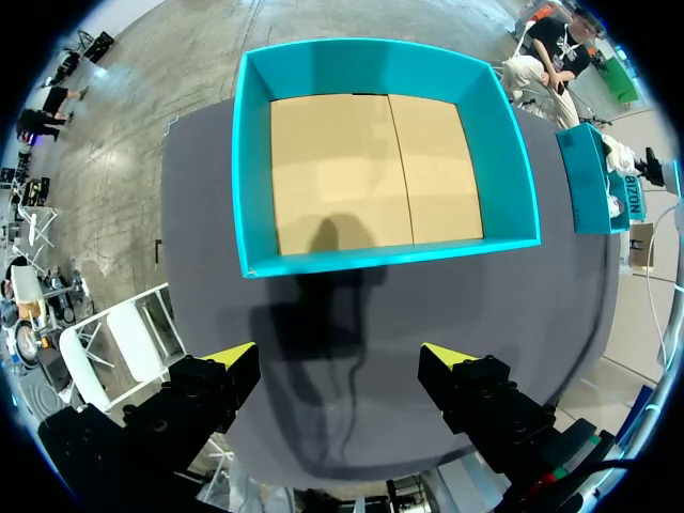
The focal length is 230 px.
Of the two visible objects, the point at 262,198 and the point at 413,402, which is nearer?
the point at 262,198

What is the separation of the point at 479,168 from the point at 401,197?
166mm

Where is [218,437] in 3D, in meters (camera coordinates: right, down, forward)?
(-0.846, 1.225, 1.039)

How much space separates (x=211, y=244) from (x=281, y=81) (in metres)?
0.293

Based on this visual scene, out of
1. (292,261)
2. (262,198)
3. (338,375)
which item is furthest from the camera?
(338,375)

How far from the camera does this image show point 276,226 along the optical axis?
33.4 cm

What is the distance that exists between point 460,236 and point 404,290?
0.136 meters

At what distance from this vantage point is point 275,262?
24.4cm

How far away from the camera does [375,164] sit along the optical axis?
13.16 inches

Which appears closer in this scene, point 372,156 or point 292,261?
point 292,261

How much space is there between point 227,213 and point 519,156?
18.28 inches

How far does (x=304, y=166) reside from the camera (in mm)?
329

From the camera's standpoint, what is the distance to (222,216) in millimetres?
336

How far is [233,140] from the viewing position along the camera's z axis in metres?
0.193

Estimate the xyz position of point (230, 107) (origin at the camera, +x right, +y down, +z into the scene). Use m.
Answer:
(-0.209, -0.294, 0.319)

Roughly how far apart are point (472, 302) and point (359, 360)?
0.234 metres

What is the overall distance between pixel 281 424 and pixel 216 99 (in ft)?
5.449

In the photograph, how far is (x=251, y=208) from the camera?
0.747ft

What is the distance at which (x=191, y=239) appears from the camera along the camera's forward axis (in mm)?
336

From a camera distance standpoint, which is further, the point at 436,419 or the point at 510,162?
the point at 436,419

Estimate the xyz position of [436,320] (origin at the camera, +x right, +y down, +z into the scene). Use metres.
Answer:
(0.170, 0.103, 0.364)

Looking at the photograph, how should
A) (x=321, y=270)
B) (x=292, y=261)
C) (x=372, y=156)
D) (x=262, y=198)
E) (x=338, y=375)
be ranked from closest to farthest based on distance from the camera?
(x=321, y=270), (x=292, y=261), (x=262, y=198), (x=372, y=156), (x=338, y=375)

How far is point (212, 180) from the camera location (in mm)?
329
